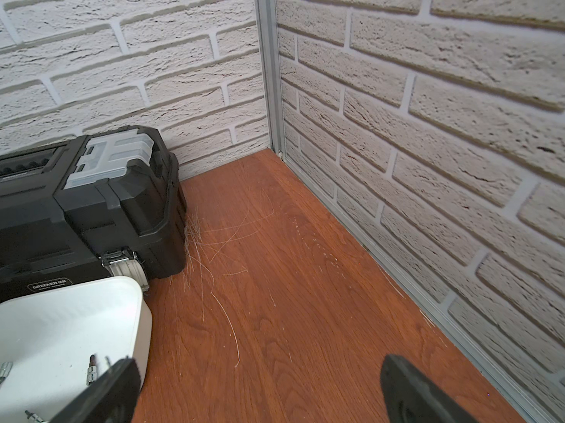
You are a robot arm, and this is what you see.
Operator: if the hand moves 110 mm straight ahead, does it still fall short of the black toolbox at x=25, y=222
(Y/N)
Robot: Y
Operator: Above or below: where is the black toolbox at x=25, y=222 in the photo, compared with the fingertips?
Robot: Above
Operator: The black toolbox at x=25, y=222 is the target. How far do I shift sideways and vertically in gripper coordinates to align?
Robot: Left 293 mm / down 50 mm
